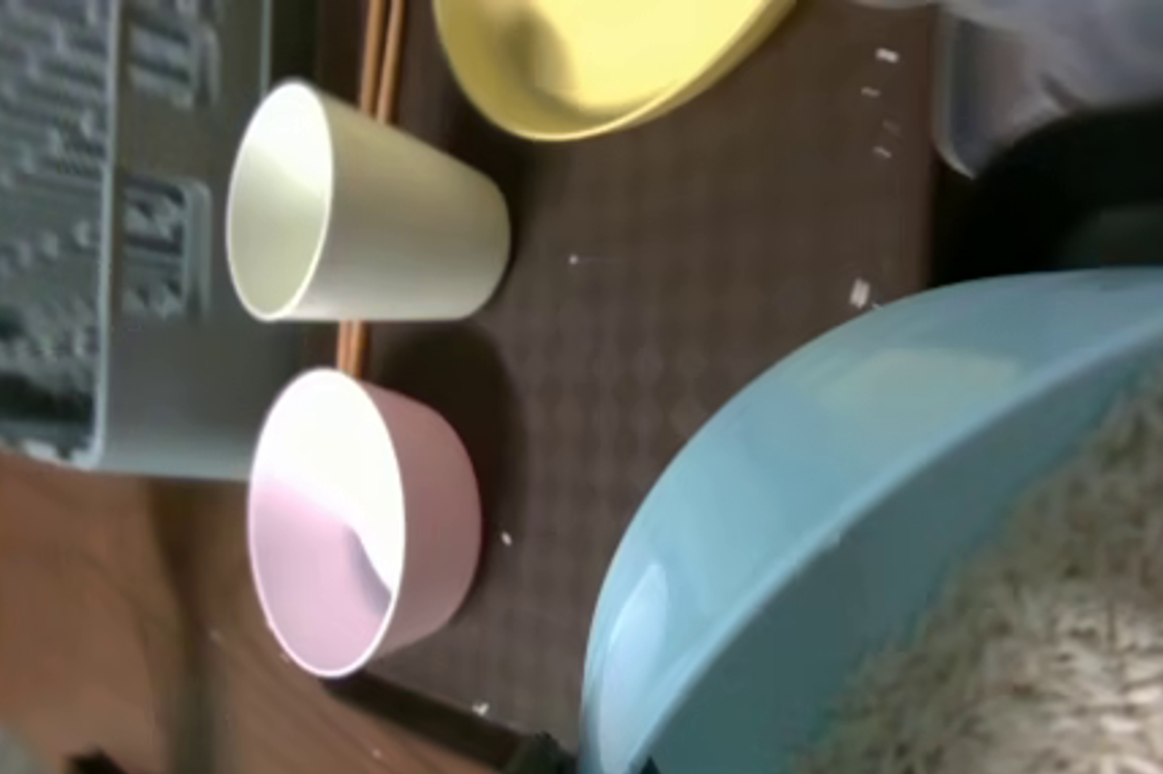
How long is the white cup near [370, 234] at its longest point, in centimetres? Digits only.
9.9

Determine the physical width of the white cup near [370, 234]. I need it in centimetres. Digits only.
6.6

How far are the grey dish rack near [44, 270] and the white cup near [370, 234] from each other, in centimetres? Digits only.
58.4

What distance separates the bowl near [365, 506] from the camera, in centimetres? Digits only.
39.8

